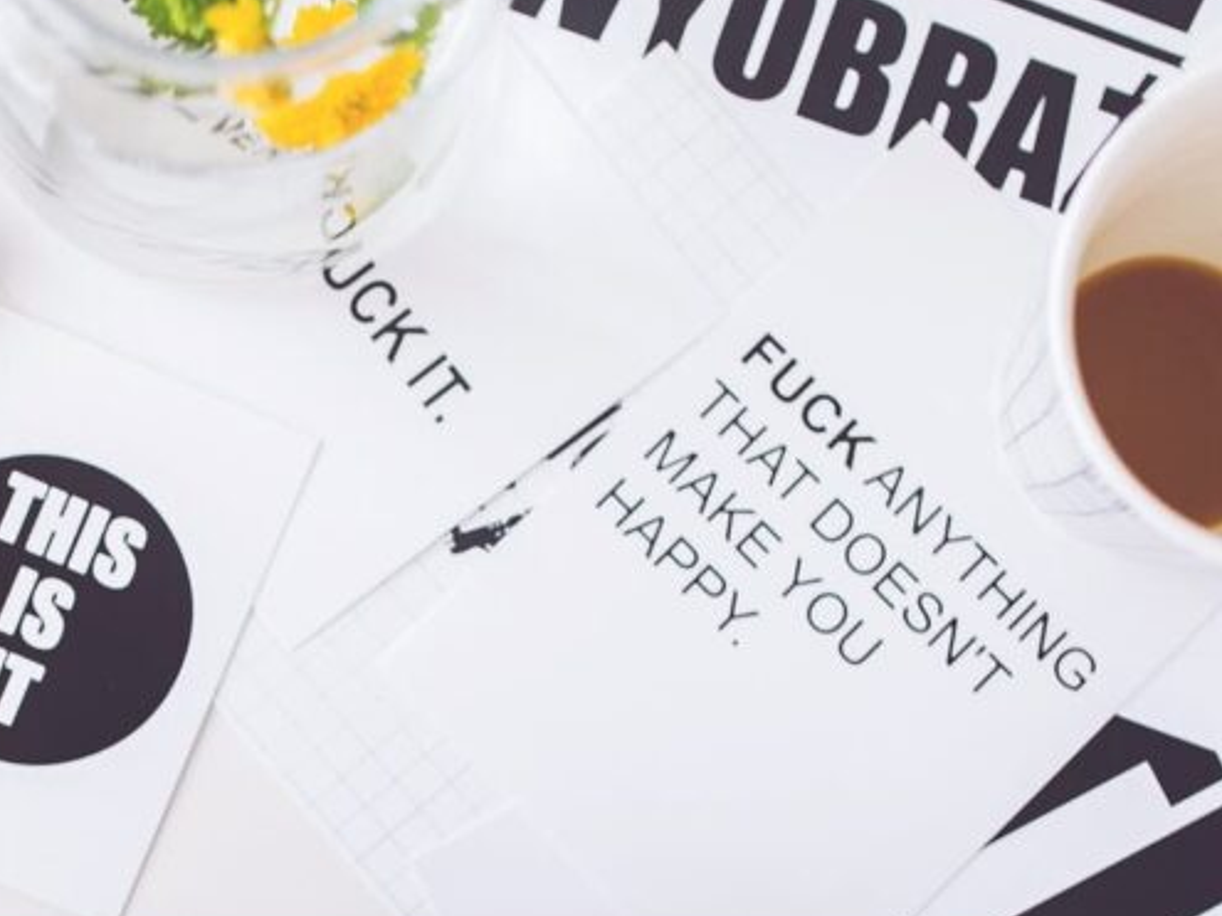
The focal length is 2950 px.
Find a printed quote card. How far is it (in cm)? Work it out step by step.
Pixel: (803, 598)
Edges: (603, 895), (1040, 258)
Size in the image = sqrt((1040 - 603)^2 + (895 - 258)^2) = 772 px
Real size ≈ 13.8 cm
Depth = focal length * real size / size in the image = 2950 * 13.8 / 772 = 52.7 cm
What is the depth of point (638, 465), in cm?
52.6
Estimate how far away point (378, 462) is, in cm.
52.4
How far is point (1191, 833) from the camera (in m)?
0.529
